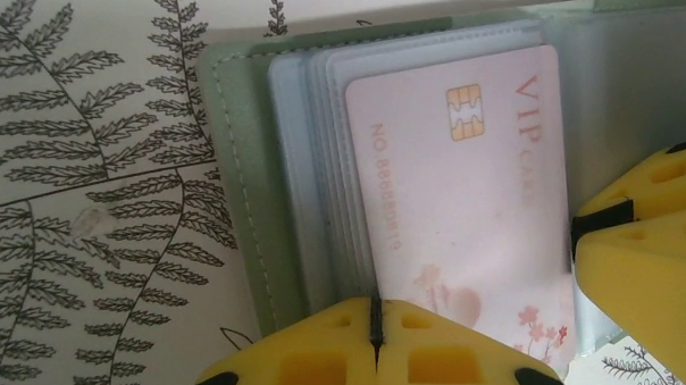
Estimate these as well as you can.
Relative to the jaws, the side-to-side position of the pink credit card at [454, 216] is 1.8 cm to the right.
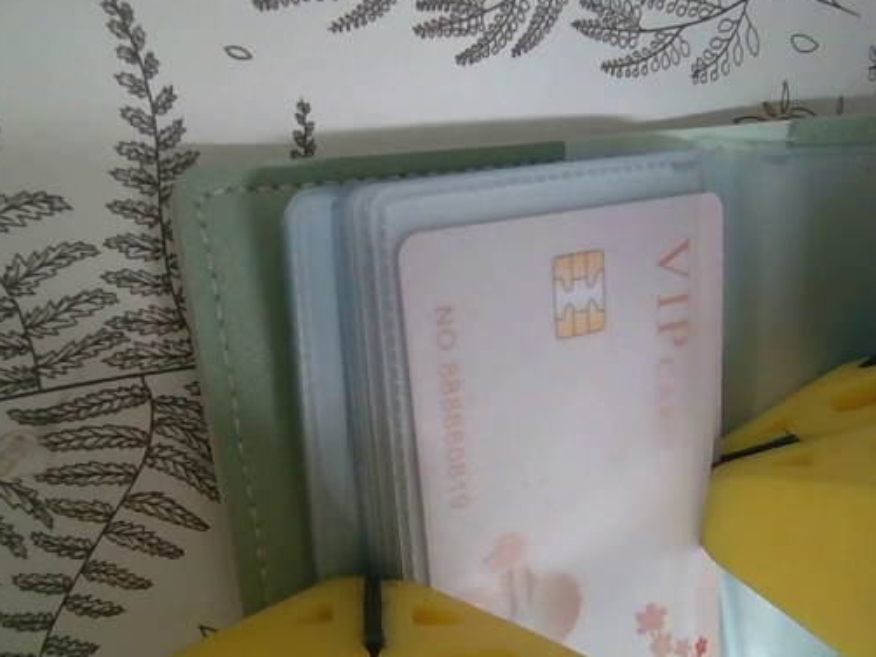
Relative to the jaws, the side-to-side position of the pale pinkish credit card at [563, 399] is 2.6 cm to the right.
